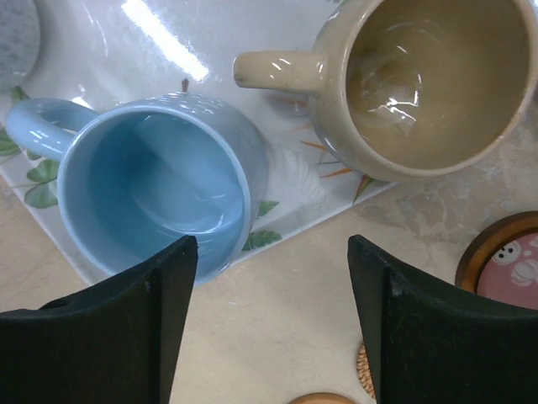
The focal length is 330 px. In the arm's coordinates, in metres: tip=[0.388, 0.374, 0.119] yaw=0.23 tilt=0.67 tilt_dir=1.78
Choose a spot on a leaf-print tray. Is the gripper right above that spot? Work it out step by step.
Leaf-print tray: at (294, 180)
Going straight down, the gripper lands at: (271, 199)
Gap right in the image ~ 0.017 m
Gap up in the image ~ 0.014 m
Image right, in the arm's axes = (cos(yaw), sin(yaw)) = (cos(0.23), sin(0.23)) = (0.974, 0.228)
Image up, in the arm's axes = (-sin(yaw), cos(yaw)) = (-0.228, 0.974)
Move = gap right * image right + gap up * image up = 0.017 * (0.974, 0.228) + 0.014 * (-0.228, 0.974) = (0.013, 0.018) m
Target = tip + move = (0.388, 0.374) + (0.013, 0.018) = (0.401, 0.392) m
Length of the move = sqrt(0.013**2 + 0.018**2) = 0.022 m
Lined up (within 0.02 m)? 0.022 >= 0.02, so no
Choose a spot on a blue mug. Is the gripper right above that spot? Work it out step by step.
Blue mug: at (156, 197)
Going straight down, the gripper lands at: (271, 199)
Gap right in the image ~ -0.080 m
Gap up in the image ~ 0.003 m
Image right, in the arm's axes = (cos(yaw), sin(yaw)) = (cos(0.23), sin(0.23)) = (0.974, 0.228)
Image up, in the arm's axes = (-sin(yaw), cos(yaw)) = (-0.228, 0.974)
Move = gap right * image right + gap up * image up = -0.080 * (0.974, 0.228) + 0.003 * (-0.228, 0.974) = (-0.079, -0.015) m
Target = tip + move = (0.388, 0.374) + (-0.079, -0.015) = (0.309, 0.359) m
Length of the move = sqrt((-0.079)**2 + (-0.015)**2) = 0.080 m
Lined up (within 0.02 m)? 0.080 >= 0.02, so no
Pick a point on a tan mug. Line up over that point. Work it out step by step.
Tan mug: at (429, 85)
Going straight down, the gripper lands at: (271, 199)
Gap right in the image ~ 0.096 m
Gap up in the image ~ 0.074 m
Image right, in the arm's axes = (cos(yaw), sin(yaw)) = (cos(0.23), sin(0.23)) = (0.974, 0.228)
Image up, in the arm's axes = (-sin(yaw), cos(yaw)) = (-0.228, 0.974)
Move = gap right * image right + gap up * image up = 0.096 * (0.974, 0.228) + 0.074 * (-0.228, 0.974) = (0.077, 0.094) m
Target = tip + move = (0.388, 0.374) + (0.077, 0.094) = (0.465, 0.468) m
Length of the move = sqrt(0.077**2 + 0.094**2) = 0.122 m
Lined up before the move (within 0.02 m)? 0.122 >= 0.02, so no
